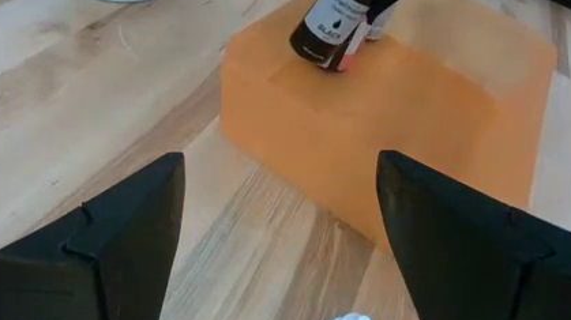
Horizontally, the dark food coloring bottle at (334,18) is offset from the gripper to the right.
